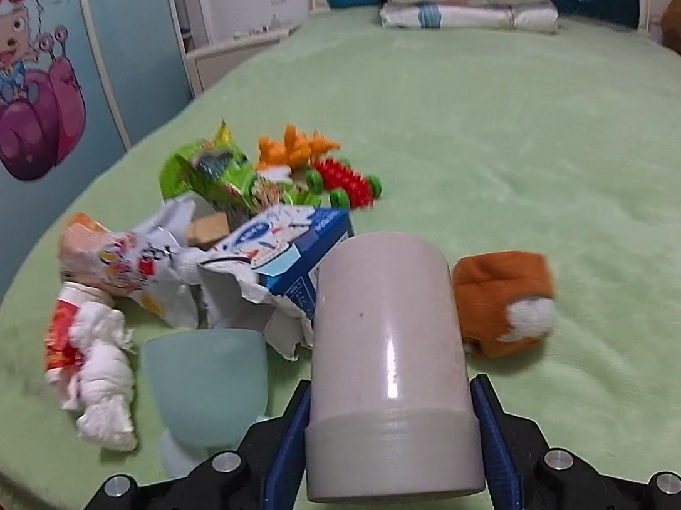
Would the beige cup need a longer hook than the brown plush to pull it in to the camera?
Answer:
no
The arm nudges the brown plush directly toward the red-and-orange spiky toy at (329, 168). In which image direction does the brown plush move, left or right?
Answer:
left
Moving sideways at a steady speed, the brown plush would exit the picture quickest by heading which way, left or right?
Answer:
right
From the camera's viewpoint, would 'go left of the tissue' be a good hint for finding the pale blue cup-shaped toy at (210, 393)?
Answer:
no
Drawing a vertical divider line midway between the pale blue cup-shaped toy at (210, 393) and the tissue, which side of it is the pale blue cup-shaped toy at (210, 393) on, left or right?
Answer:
right
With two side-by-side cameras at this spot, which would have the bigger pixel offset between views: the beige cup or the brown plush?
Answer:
the beige cup
